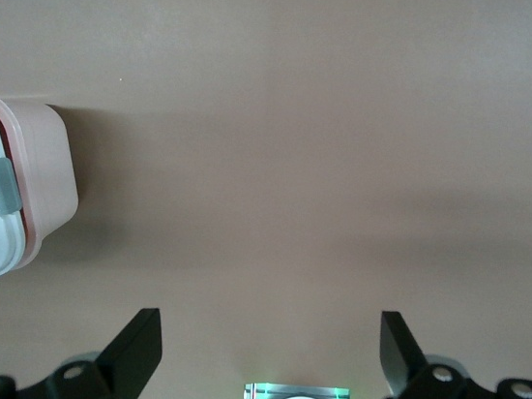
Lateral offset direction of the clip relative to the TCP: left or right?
Left
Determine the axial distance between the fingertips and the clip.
10.7 inches
